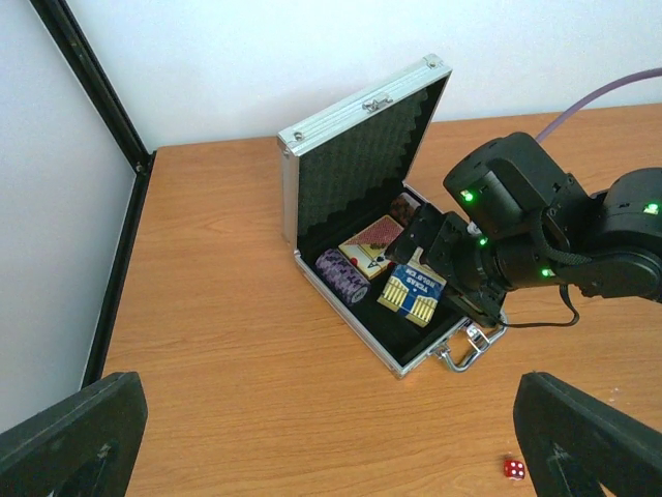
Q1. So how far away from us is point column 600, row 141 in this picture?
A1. around 69.2 cm

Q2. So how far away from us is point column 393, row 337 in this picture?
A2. around 48.4 cm

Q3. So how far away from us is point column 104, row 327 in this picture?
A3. around 56.7 cm

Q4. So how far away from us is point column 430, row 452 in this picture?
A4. around 42.7 cm

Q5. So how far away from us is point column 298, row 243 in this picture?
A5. around 54.0 cm

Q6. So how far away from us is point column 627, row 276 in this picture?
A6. around 24.7 cm

